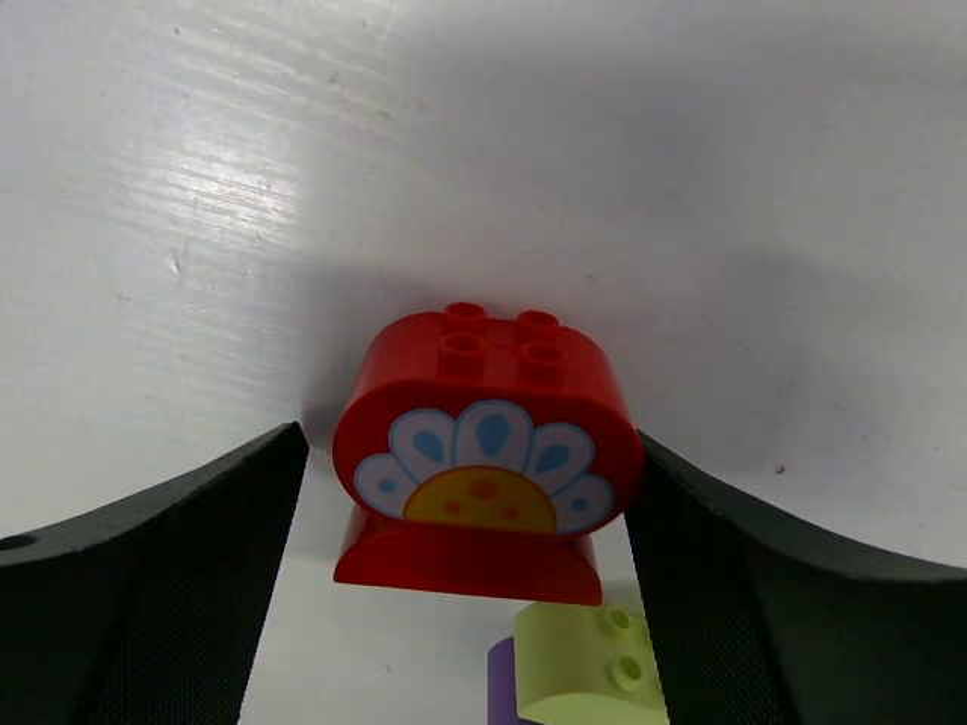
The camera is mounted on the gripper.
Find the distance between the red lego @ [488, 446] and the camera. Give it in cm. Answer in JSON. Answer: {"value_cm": 11.3}
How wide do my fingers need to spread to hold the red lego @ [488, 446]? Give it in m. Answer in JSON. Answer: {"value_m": 0.060}
